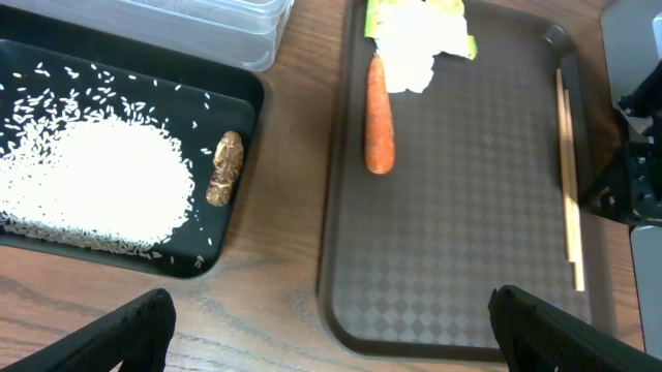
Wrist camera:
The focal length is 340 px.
> Is the orange carrot on the gripper's line, within 2.3 cm? Format: JSON
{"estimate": false}
> What's the camera depth reading for the orange carrot, in centimetres? Roughly is fine. Format: JSON
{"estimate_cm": 32}
> Determine the axial distance between the fingertips and the black tray @ <39, 39>. Report lengths in centimetres. Roughly is fine. Format: JSON
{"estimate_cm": 27}
> Suppose you drive the end effector forward by 70 cm. Would you still come up short of the chopstick @ <569, 166>? Format: JSON
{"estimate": false}
